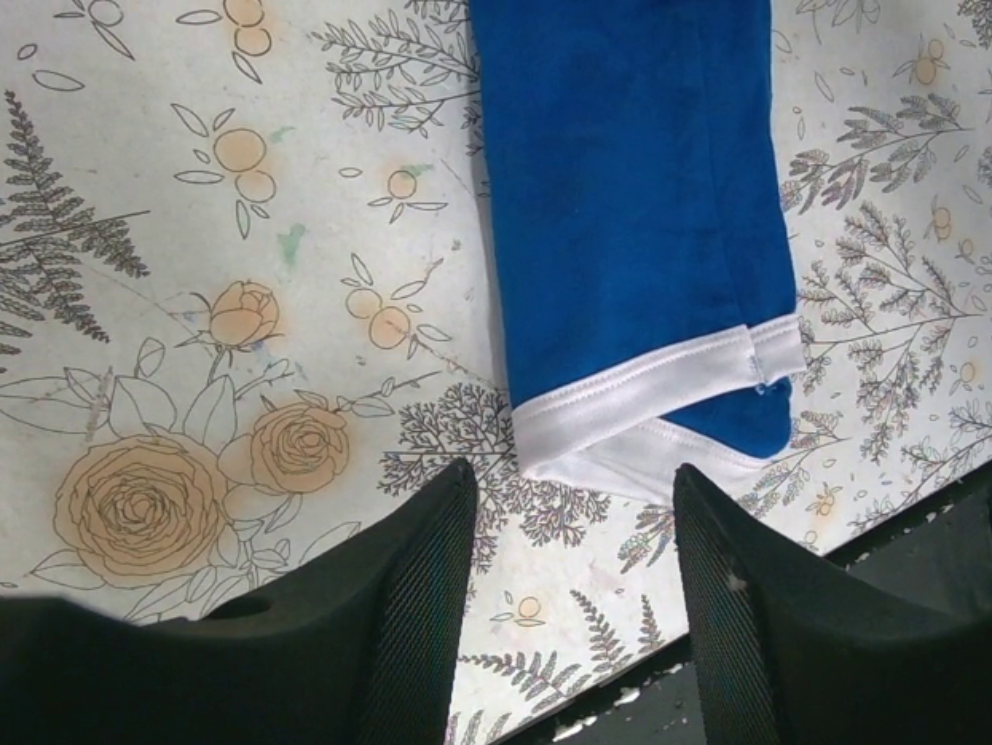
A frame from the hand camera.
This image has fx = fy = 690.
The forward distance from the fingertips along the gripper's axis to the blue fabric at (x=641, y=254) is 9 centimetres.
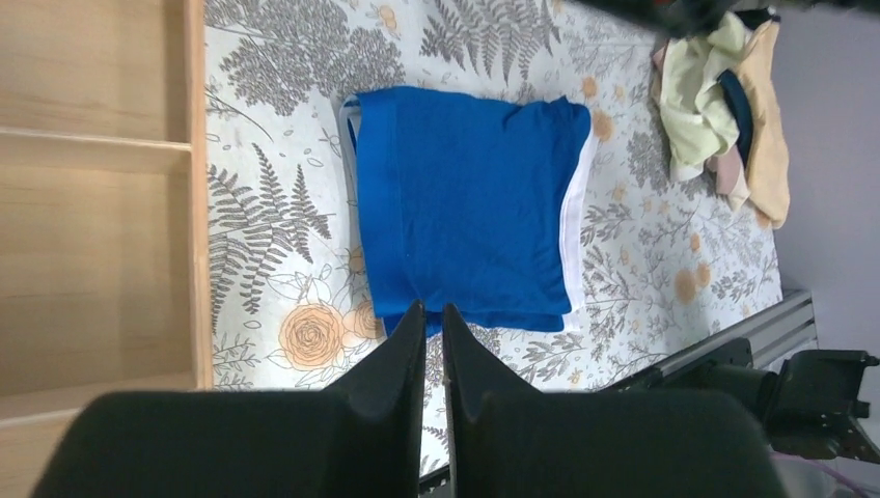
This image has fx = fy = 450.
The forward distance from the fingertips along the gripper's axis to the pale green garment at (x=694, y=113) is 33 centimetres.
